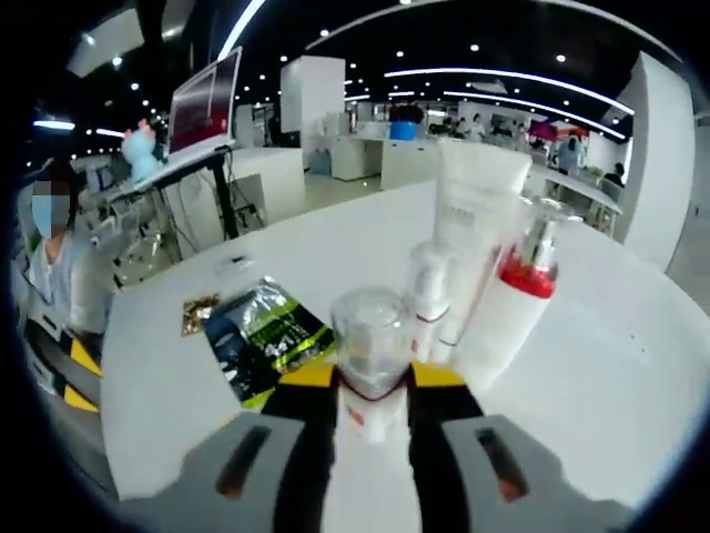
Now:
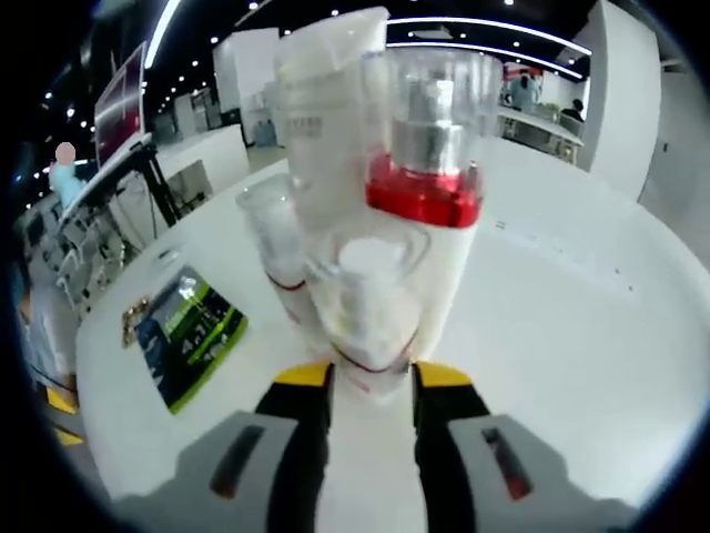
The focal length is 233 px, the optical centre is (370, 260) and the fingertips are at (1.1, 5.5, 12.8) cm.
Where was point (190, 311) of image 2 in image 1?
[275, 320]
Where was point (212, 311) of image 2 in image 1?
[302, 326]
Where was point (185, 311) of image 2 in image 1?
[270, 319]
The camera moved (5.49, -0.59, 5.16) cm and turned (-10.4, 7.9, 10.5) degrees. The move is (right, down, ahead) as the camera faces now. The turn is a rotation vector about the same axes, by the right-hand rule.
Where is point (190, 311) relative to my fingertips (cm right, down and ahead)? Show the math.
In image 1: (275, 320)
Lens distortion: too large to triangulate
Depth by eye ≈ 17.8 cm
Right of the camera ≈ -18.2 cm
Down from the camera ≈ 5.2 cm
From the fingertips = (right, down, depth) − fingertips = (-18.2, 5.2, 17.8) − (1.1, 5.5, 12.8) = (-19.3, -0.3, 5.0) cm
Would closing now pinch that exact spot? no
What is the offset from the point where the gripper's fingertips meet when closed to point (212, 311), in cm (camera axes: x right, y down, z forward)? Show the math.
In image 1: (302, 326)
Lens distortion: too large to triangulate
Depth by eye ≈ 17.9 cm
Right of the camera ≈ -15.0 cm
Down from the camera ≈ 4.9 cm
From the fingertips = (right, down, depth) − fingertips = (-15.0, 4.9, 17.9) − (1.1, 5.5, 12.8) = (-16.1, -0.6, 5.1) cm
Would closing now pinch that exact spot? no
